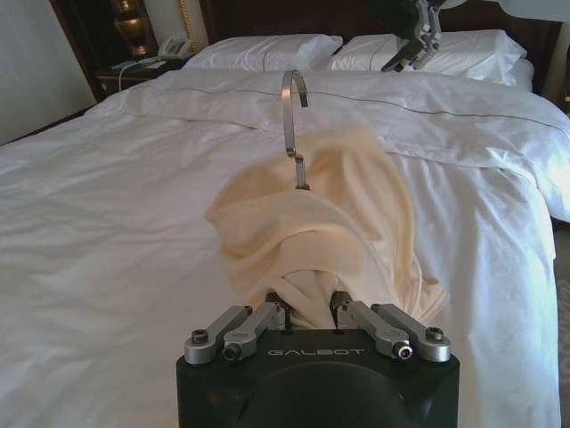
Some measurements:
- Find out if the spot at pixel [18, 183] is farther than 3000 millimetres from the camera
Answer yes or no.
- No
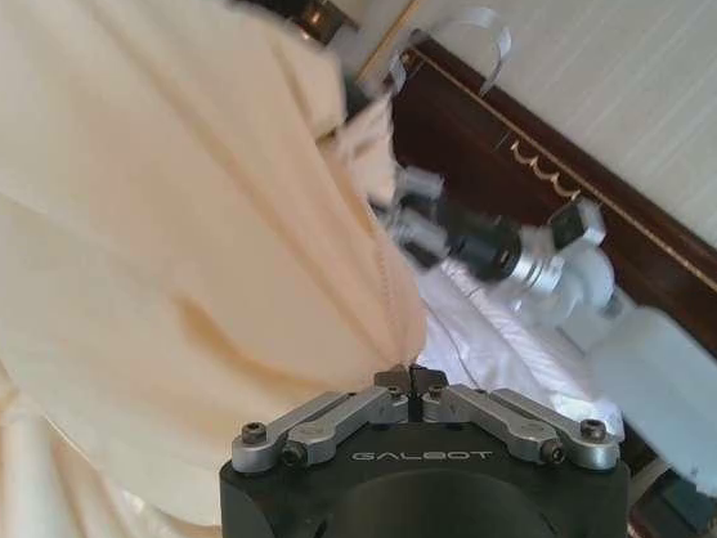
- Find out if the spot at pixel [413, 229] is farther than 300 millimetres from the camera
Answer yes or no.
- Yes
